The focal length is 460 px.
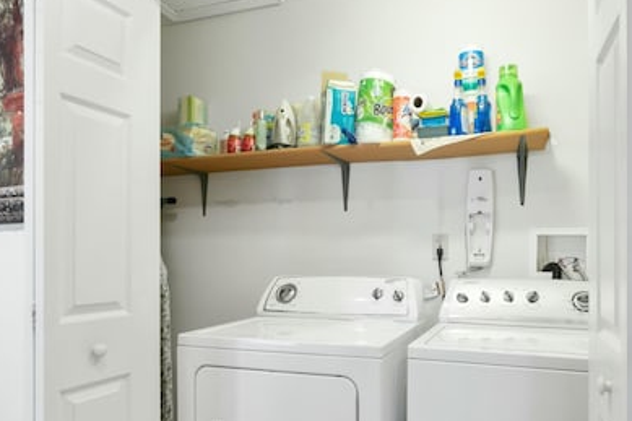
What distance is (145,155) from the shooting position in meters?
1.60

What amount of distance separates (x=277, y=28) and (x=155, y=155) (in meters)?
1.23

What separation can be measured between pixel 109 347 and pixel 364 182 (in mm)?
1322

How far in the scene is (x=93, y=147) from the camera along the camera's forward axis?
1.40m

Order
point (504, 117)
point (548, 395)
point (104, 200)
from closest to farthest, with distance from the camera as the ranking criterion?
point (548, 395) → point (104, 200) → point (504, 117)

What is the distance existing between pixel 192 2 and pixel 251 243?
4.13 ft

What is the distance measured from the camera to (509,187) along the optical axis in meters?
1.98

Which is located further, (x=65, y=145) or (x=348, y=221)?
(x=348, y=221)

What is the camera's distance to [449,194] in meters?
2.09

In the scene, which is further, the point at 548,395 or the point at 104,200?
the point at 104,200

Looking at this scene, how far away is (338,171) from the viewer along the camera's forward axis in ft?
7.63

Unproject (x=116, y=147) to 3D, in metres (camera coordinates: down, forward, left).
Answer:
(-0.18, 1.48, 0.58)

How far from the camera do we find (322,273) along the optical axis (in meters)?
2.30

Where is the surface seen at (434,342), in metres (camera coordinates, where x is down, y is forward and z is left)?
(0.42, 1.40, -0.38)

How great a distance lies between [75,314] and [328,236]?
4.09ft

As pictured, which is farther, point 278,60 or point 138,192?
point 278,60

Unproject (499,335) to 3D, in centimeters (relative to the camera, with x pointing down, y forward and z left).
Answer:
(43, 149, -63)

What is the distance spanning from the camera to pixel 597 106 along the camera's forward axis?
98 centimetres

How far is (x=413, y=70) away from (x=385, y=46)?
0.19 metres

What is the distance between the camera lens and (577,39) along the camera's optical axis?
1.90 metres

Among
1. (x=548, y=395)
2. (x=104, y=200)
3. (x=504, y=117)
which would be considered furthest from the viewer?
(x=504, y=117)

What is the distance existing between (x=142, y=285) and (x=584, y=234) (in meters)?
1.71

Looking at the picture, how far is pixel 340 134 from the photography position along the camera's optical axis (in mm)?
2061
